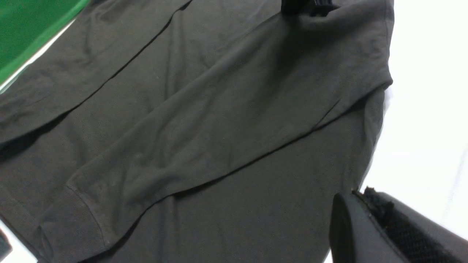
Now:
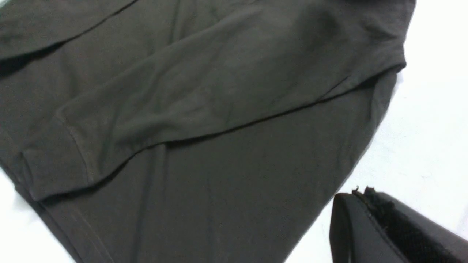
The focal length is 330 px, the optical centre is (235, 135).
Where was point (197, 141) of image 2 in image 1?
[203, 187]
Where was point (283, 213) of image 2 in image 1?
[297, 247]
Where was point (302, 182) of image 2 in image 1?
[310, 213]
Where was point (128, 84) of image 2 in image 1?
[132, 142]
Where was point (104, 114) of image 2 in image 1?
[112, 175]
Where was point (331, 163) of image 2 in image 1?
[336, 189]
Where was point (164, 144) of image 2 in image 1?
[172, 195]
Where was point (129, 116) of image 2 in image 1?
[136, 173]
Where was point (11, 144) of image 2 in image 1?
[29, 219]
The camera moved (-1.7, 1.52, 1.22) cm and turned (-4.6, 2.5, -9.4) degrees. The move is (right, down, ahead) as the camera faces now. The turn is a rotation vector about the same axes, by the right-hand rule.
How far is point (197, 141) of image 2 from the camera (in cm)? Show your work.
Same point in image 1: (203, 187)
Lens distortion: small
Without the rotation = (203, 187) rotated by (4.6, -2.5, 9.4) degrees = (183, 153)
Shift in x = 183 - 197 = -14 px
Pixels from centre = 183 - 235 = -52 px
Depth = (focal length * move right - pixels from centre * move ahead) / shift = (330 * (-1.7) - (-52) * 1.22) / (-14) = (-561 - (-63.44)) / (-14) = -497.56 / (-14) = 35.5 cm
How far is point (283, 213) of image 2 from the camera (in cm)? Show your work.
Same point in image 1: (297, 247)
Lens distortion: small
Without the rotation = (297, 247) rotated by (4.6, -2.5, 9.4) degrees = (265, 225)
Shift in x = 265 - 283 = -18 px
Pixels from centre = 265 - 235 = 30 px
Depth = (focal length * move right - pixels from centre * move ahead) / shift = (330 * (-1.7) - 30 * 1.22) / (-18) = (-561 - 36.6) / (-18) = -597.6 / (-18) = 33.2 cm
